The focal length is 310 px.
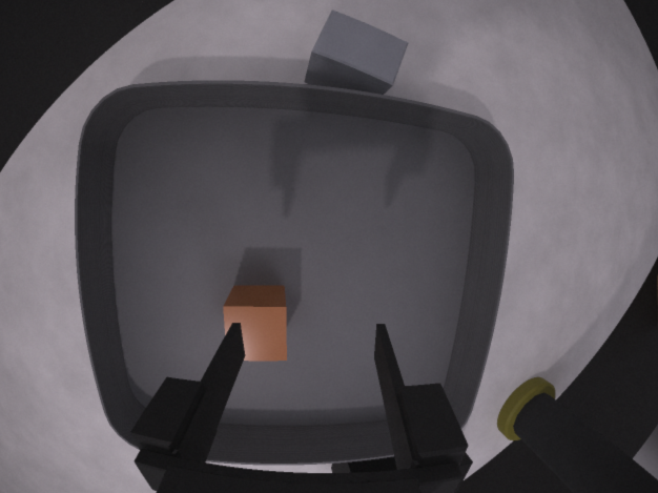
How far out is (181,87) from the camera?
0.553ft

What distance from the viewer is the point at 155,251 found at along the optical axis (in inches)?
8.78

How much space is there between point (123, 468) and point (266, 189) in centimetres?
35.7

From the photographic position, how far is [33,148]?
0.624 feet

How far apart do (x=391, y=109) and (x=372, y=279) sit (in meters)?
0.133

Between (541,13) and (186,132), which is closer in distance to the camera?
(186,132)

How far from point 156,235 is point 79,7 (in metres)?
1.216

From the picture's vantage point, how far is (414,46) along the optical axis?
0.235 meters

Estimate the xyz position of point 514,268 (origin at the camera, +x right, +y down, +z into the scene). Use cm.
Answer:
(18.9, 2.2, 28.1)

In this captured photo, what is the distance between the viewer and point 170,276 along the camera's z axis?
0.228 m

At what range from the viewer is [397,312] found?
0.861 ft

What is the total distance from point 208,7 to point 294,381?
33.5 cm

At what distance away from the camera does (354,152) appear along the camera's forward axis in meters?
0.237

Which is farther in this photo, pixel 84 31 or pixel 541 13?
pixel 84 31

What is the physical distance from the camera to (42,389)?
0.219 m

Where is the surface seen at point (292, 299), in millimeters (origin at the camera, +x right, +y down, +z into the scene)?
(-29, 42, 246)

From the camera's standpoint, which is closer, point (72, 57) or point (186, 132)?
point (186, 132)
